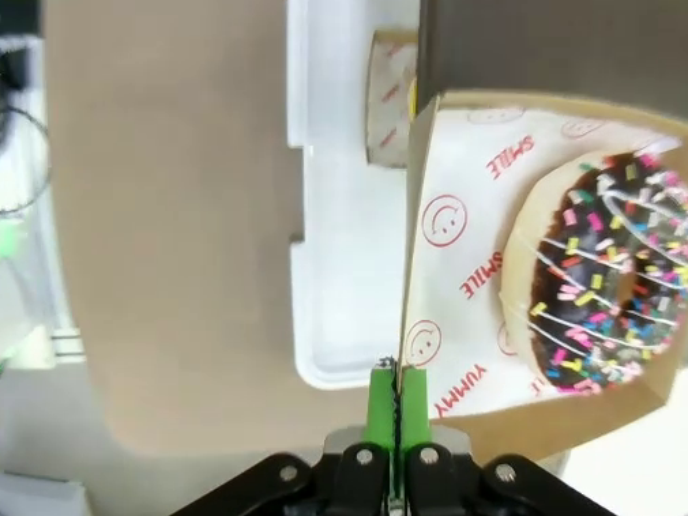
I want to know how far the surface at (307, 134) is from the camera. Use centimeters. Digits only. 46.9
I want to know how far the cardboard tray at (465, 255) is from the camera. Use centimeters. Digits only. 15.4
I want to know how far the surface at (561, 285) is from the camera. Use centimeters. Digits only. 15.1
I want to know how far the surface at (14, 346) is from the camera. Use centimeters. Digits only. 59.8
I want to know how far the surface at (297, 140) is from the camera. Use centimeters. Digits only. 46.1
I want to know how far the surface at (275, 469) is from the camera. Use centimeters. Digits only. 10.0
